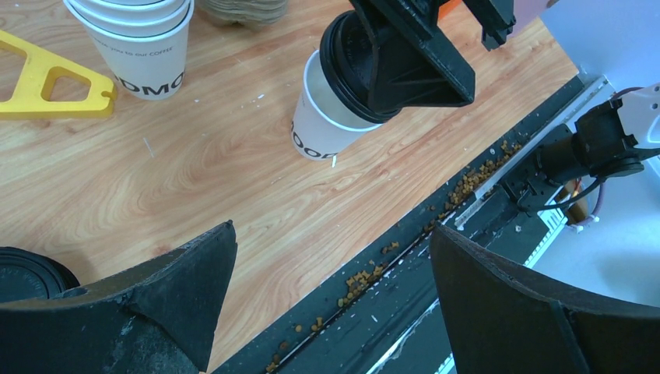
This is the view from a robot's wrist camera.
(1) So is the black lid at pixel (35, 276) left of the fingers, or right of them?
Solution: To line up with the black lid at pixel (35, 276), the gripper must shift left.
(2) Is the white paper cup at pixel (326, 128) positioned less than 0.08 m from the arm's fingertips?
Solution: Nope
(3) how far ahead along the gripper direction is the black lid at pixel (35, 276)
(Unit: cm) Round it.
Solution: For the fingertips to be even with the black lid at pixel (35, 276), the arm must advance 2 cm.
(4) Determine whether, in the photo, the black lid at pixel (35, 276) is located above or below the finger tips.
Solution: The black lid at pixel (35, 276) appears below the finger tips in the photo.
